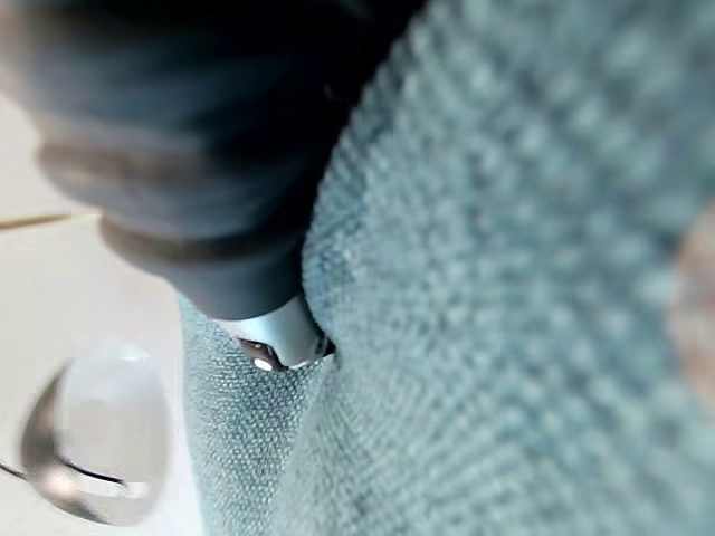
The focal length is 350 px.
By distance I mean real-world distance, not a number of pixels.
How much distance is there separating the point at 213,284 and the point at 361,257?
31mm

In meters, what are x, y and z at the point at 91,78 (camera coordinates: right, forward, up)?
(-0.027, 0.038, 0.022)

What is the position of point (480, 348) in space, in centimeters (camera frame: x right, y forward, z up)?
(2.6, 6.5, -1.2)

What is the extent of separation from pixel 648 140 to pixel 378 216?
4.5cm

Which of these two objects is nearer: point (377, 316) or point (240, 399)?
point (377, 316)

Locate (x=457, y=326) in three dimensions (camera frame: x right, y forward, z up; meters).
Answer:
(0.022, 0.067, -0.008)

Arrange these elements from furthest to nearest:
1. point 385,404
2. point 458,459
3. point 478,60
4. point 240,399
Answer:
point 240,399 → point 385,404 → point 458,459 → point 478,60

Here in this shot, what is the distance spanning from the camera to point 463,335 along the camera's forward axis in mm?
66

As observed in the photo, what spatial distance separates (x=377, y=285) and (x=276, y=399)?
0.061 metres

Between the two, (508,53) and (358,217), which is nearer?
(508,53)

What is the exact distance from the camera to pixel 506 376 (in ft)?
0.205

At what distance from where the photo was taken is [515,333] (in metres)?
0.063

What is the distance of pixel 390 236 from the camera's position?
7.2 cm

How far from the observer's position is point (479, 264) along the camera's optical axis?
6.3cm

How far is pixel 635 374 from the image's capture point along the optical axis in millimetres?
45

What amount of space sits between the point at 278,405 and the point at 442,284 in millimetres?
75

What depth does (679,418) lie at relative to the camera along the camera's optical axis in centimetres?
3.0

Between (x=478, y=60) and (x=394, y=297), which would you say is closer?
(x=478, y=60)

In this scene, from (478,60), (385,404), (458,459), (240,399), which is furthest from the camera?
(240,399)

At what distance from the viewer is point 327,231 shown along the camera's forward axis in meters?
0.076

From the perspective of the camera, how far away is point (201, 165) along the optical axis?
0.048m

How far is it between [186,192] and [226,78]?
1.6 centimetres
